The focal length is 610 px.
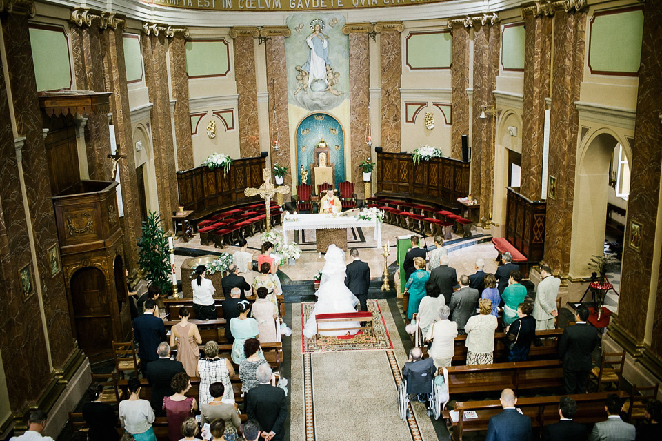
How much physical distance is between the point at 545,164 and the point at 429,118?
7207 mm

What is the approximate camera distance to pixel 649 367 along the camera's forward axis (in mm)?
9172

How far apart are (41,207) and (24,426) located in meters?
3.09

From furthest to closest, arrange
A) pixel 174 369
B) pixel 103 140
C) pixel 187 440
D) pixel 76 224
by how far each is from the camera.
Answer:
pixel 103 140 → pixel 76 224 → pixel 174 369 → pixel 187 440

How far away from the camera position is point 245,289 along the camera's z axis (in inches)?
424

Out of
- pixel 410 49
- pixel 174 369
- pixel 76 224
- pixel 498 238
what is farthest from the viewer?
pixel 410 49

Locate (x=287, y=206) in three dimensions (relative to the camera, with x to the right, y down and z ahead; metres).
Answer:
(-1.53, -0.49, 21.50)

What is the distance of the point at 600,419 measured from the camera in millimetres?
7941

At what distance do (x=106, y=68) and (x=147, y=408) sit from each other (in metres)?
8.47

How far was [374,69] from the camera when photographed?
2108 centimetres

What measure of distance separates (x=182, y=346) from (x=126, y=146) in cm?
631

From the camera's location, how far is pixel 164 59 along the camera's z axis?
17.9 metres

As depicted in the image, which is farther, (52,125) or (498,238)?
(498,238)

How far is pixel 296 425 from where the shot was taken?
8805 millimetres

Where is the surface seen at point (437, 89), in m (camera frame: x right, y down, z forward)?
(3.44, -4.22, 19.84)

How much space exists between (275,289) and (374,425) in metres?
3.54

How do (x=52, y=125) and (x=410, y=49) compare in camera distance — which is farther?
(x=410, y=49)

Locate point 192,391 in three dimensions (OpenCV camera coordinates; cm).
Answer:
(-197, 243, 873)

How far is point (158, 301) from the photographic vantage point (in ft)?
42.1

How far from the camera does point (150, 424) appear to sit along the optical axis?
7133mm

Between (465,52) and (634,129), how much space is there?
9.19 m

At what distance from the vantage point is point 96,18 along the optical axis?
12.4 meters
